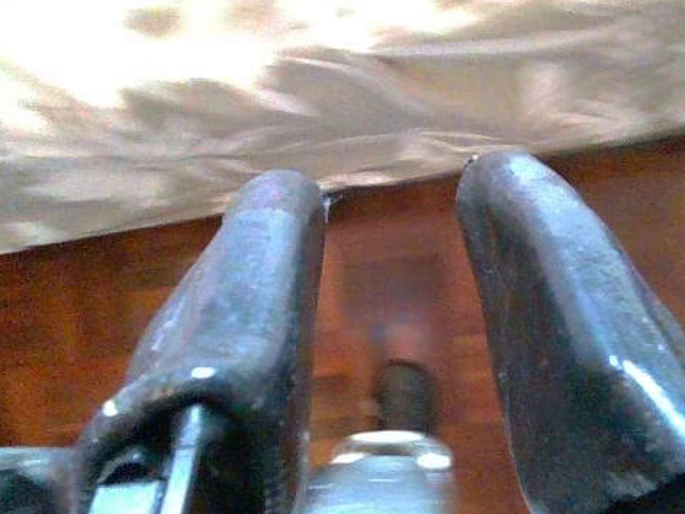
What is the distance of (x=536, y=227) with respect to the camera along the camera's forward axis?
0.227 feet

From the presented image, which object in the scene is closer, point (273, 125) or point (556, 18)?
point (556, 18)

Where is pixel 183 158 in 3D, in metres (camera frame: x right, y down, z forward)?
(-0.107, -0.066, 0.400)

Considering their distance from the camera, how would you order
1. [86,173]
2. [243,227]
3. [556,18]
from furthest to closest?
[86,173], [556,18], [243,227]

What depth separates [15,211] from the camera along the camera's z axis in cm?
45.0

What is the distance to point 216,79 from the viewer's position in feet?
1.018

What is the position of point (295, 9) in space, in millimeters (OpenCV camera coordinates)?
(-23, -121, 287)

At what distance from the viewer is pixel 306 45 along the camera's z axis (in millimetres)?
298

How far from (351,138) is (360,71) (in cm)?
7.9

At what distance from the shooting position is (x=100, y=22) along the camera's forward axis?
0.978 feet

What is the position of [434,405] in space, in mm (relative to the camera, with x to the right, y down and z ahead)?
(107, 173, 670)

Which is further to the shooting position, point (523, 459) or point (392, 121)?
point (392, 121)

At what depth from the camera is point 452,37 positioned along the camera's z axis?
0.977ft

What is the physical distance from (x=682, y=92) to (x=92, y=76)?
0.359 metres

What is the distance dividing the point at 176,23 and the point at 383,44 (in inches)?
4.06

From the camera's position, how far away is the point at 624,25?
0.296m

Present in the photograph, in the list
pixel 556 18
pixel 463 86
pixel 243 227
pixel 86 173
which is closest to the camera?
pixel 243 227

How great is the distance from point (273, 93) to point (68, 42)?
10.3cm

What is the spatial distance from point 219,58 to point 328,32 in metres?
0.057

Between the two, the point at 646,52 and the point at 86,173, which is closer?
the point at 646,52

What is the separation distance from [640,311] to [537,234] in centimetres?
1.5

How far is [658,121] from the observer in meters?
0.408

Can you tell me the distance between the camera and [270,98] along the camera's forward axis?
32.8 centimetres
